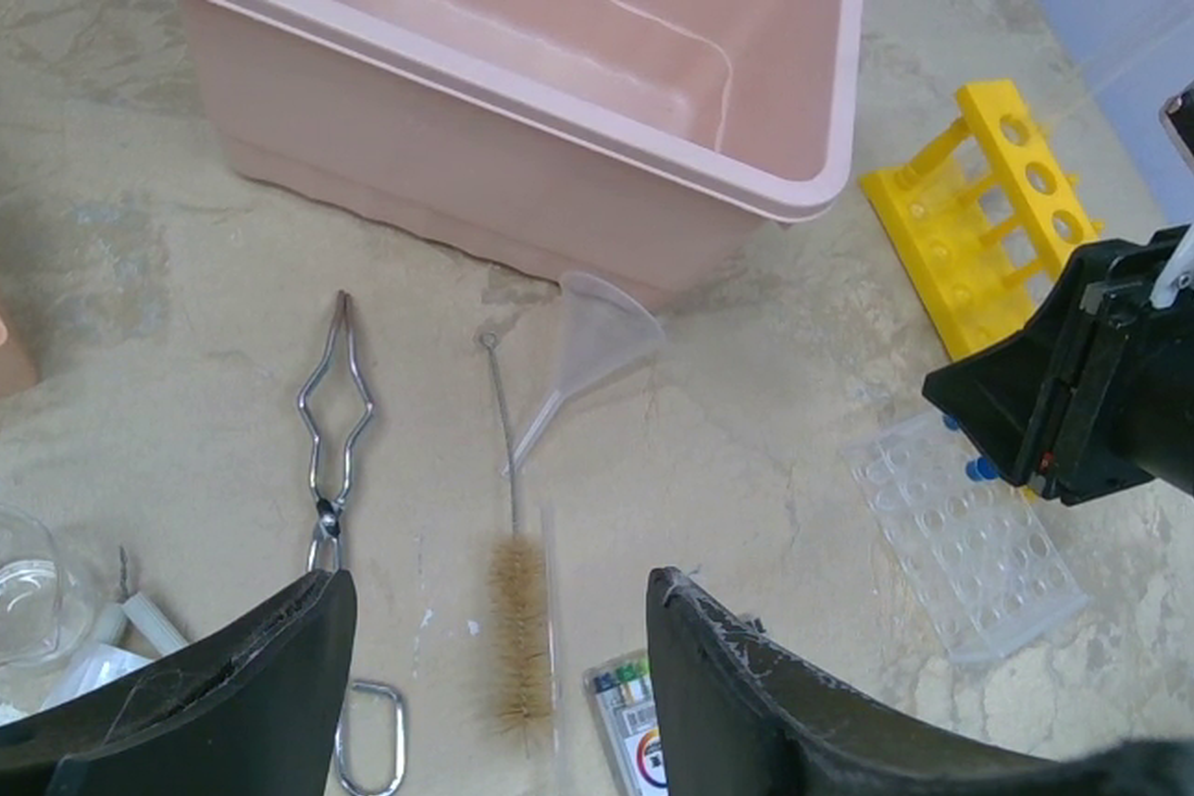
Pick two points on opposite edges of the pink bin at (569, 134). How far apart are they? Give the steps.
True size ≈ 28.4 cm
Edge pixels: (226, 154), (848, 154)
Size in the image = 848 − 226 = 622 px
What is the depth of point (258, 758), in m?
0.10
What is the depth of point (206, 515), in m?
0.35
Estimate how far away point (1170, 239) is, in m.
0.28
